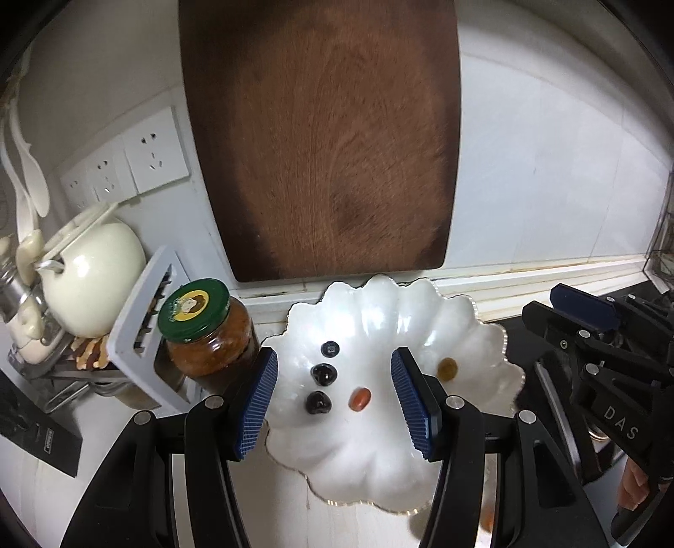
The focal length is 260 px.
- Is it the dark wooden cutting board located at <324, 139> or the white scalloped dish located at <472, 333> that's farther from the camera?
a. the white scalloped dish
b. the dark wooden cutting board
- a
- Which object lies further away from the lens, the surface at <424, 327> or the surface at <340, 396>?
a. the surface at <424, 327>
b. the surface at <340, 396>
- a
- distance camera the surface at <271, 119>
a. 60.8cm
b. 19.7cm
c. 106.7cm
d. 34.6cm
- b
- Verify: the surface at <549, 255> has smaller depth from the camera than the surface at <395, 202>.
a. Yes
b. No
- b
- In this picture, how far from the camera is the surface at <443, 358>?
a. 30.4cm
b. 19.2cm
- a
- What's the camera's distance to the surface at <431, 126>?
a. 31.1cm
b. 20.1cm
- b
